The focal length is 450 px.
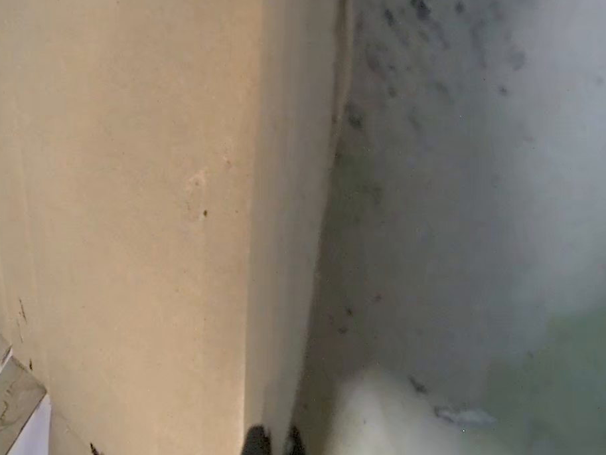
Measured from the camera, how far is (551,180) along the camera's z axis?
7.6 centimetres

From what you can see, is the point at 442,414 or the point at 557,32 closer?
the point at 557,32

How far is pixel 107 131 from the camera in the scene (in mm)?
145

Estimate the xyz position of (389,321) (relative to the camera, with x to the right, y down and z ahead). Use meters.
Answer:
(0.018, 0.019, 0.100)

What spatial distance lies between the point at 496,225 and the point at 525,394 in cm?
2.9

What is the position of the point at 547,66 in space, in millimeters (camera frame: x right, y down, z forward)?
(38, -24, 72)

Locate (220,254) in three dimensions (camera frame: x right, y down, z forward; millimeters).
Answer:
(-23, 7, 125)

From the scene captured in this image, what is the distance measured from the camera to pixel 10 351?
0.29 m

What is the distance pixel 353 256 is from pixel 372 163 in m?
0.02

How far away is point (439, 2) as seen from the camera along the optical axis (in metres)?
0.08

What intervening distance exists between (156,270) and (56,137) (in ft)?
0.24

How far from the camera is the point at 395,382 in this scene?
10.3 cm

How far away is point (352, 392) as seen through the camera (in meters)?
0.11

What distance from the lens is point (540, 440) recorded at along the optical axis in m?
0.09

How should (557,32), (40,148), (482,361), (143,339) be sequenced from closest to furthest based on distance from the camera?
1. (557,32)
2. (482,361)
3. (143,339)
4. (40,148)

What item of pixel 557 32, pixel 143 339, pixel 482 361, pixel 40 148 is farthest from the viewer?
pixel 40 148

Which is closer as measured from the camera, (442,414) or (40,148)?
(442,414)

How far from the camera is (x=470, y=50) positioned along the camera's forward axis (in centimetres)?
7.7

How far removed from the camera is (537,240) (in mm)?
79

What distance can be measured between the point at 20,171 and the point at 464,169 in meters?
0.20

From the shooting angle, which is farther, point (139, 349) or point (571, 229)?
point (139, 349)

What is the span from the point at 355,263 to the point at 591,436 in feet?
0.16

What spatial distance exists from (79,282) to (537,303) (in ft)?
0.57
